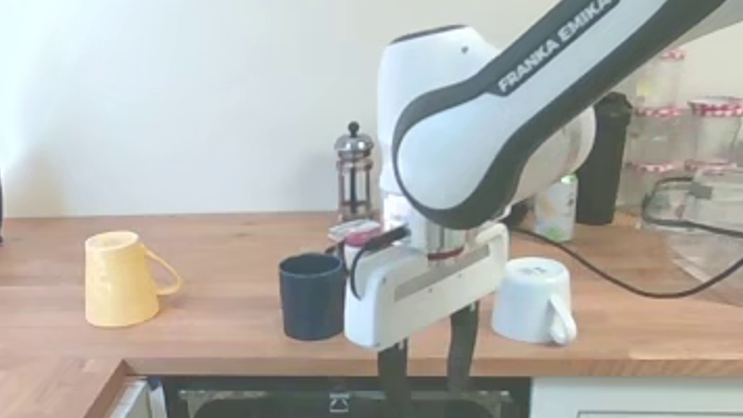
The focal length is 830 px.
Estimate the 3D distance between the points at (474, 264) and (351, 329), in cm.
14.9
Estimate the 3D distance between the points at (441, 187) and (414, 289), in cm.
17.2
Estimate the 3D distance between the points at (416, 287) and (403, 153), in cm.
17.5
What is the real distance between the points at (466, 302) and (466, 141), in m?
0.262
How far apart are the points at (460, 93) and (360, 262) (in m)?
0.182
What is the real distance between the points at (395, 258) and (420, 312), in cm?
6.4
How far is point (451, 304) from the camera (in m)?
0.778
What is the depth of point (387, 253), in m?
0.721
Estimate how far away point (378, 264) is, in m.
0.707
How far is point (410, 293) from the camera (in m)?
0.733
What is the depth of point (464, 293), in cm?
78.7
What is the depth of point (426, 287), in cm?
74.7
